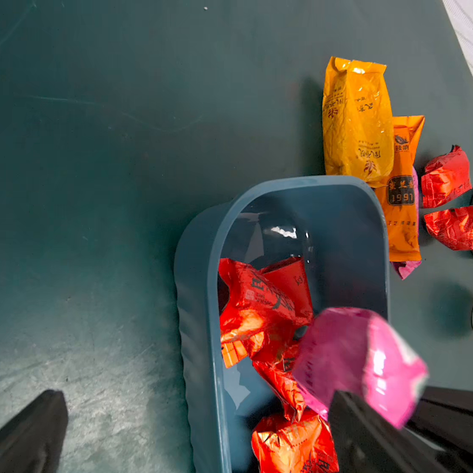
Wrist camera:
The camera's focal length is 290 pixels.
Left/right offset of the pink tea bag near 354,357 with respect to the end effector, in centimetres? In the left-right direction, the pink tea bag near 354,357 is displaced from the claw by 7.1 cm right.
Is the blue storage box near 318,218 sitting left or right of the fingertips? To center on the blue storage box near 318,218, the arm must translate right.
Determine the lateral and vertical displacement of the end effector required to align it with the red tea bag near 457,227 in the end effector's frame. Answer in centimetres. The in-plane displacement from the gripper axis to the red tea bag near 457,227 amounts to 32.0 cm right and 5.0 cm down.
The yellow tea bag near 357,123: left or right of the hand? The side of the gripper that the yellow tea bag near 357,123 is on is the right.
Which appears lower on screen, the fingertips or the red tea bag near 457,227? In the picture, the fingertips appear lower than the red tea bag near 457,227.
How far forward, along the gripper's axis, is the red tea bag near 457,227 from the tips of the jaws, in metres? The fingertips would draw even with the red tea bag near 457,227 after a forward move of 0.265 m.
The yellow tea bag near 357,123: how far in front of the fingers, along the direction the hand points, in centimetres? The approach-axis offset between the TCP and the yellow tea bag near 357,123 is 19.9 cm.
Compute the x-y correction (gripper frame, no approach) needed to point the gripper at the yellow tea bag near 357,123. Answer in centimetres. The in-plane displacement from the gripper axis to the yellow tea bag near 357,123 amounts to 13.4 cm right and 6.8 cm up.
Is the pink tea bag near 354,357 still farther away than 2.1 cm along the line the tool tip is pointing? yes
